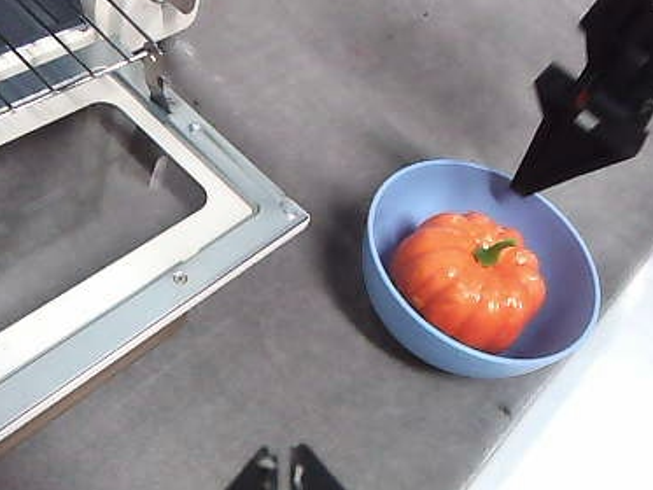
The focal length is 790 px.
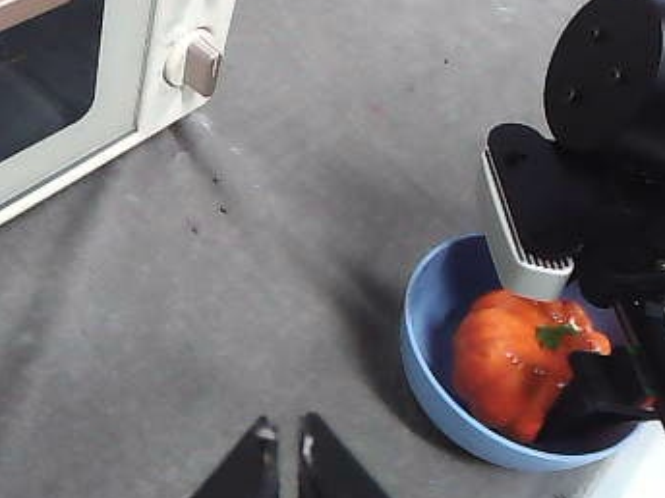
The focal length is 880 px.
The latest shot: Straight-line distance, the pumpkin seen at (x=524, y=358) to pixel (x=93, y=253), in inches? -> 9.3
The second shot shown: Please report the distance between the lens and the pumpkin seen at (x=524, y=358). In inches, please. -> 17.5
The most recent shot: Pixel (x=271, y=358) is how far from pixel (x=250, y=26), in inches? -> 11.1
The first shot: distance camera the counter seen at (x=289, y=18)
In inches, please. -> 23.7
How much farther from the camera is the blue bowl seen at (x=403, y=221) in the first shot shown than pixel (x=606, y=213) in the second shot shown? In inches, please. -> 4.8
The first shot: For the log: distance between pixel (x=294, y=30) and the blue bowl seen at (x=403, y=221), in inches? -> 7.8
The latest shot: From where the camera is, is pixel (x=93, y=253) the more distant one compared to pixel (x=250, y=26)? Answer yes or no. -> no
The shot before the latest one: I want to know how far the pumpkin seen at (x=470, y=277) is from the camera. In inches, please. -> 17.4
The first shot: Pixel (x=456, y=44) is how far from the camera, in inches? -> 25.6
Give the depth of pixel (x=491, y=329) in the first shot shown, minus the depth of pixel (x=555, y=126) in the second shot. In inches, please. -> 2.8
